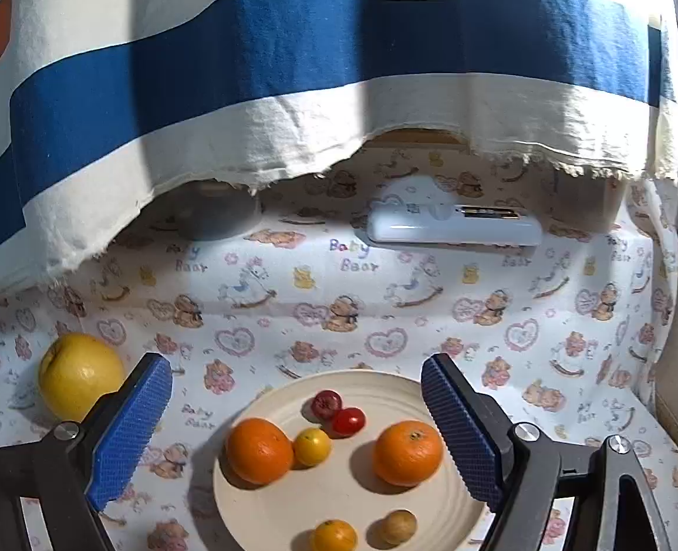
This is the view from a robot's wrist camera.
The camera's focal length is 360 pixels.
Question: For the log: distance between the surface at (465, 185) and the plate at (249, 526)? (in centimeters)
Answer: 35.4 centimeters

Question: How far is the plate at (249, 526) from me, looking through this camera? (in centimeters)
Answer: 18.8 centimeters

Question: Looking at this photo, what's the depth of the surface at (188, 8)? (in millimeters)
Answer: 157 millimeters

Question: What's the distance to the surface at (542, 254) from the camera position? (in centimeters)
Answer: 27.0 centimeters

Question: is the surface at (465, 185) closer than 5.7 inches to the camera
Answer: No

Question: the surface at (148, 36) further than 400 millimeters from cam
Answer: No

